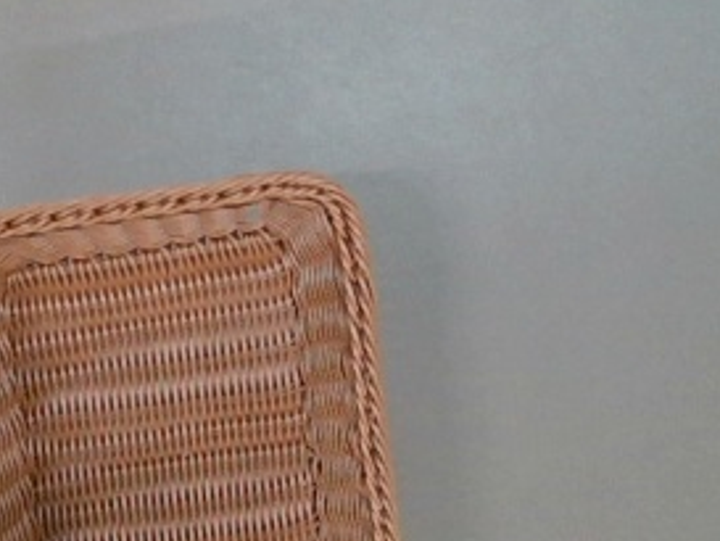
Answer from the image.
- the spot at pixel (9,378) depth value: 58.4 centimeters
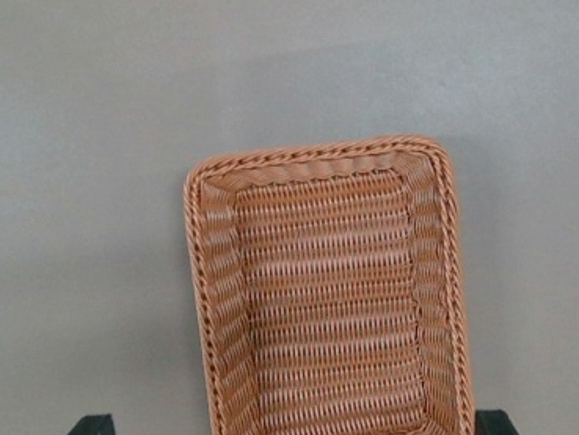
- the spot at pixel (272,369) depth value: 63.0 centimeters
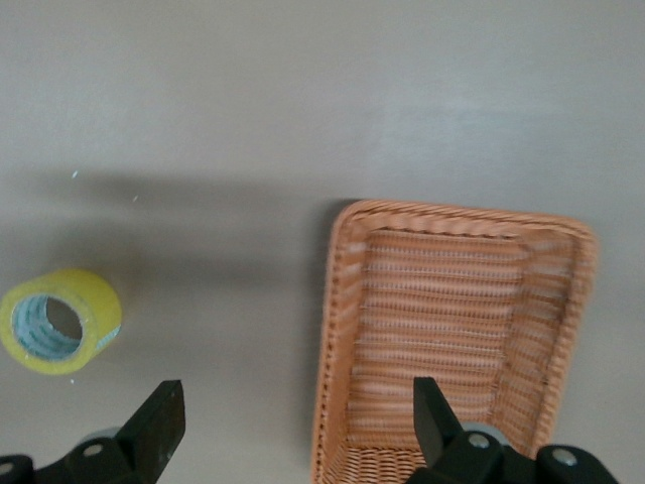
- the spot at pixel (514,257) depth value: 41.7 centimeters
